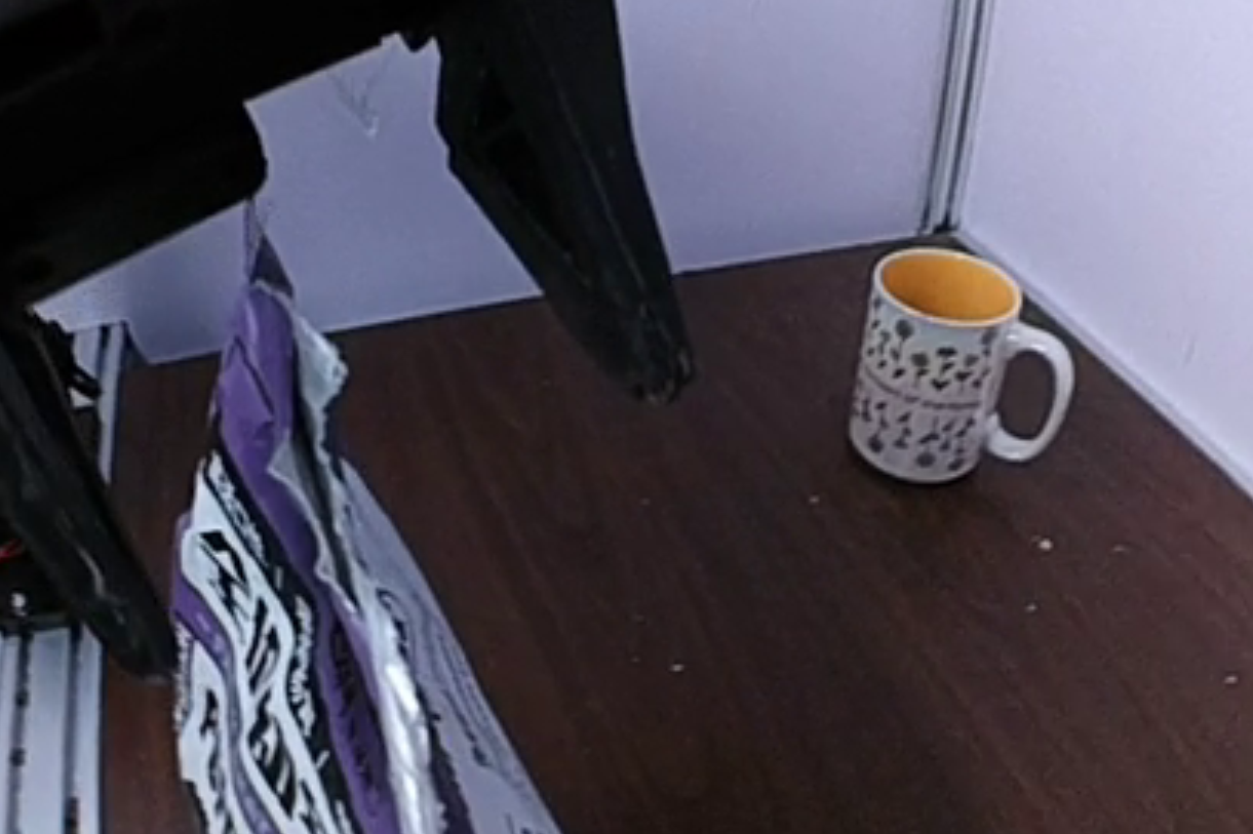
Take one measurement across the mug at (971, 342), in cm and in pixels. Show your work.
True size ≈ 13.2 cm
Edges: (949, 478), (984, 262)
Apparent size = √((984 − 949)² + (478 − 262)²) = 219 px
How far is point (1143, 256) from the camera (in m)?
0.71
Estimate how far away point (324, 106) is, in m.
0.72
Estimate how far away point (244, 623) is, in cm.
24.3
